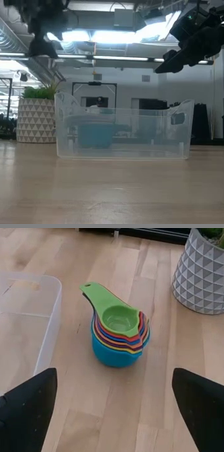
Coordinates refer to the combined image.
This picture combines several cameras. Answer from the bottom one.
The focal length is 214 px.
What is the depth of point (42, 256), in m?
0.499
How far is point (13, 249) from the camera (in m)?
0.512
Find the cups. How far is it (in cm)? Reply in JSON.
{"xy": [118, 334], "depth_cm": 28.5}
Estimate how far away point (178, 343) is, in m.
0.366
